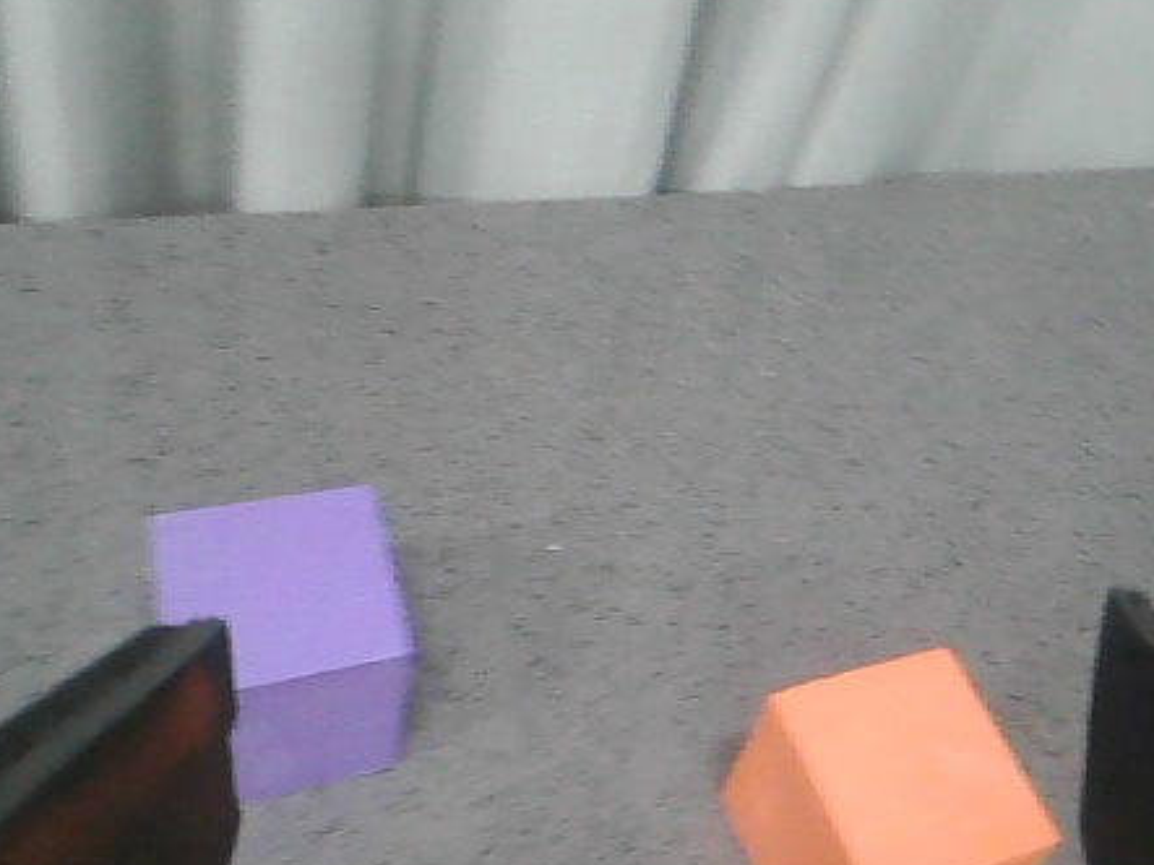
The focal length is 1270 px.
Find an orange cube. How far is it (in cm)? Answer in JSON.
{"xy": [892, 819], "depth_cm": 33.1}
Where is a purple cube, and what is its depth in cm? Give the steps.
Location: (300, 579)
Endpoints: (256, 500), (322, 781)
Apparent size = sqrt((322 - 256)^2 + (781 - 500)^2) = 289 px
Physical size: about 8.3 cm
Depth = focal length * physical size / apparent size = 1270 * 8.3 / 289 = 36.5 cm
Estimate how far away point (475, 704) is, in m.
0.40
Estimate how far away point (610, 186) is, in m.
0.61
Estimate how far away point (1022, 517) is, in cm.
50.2
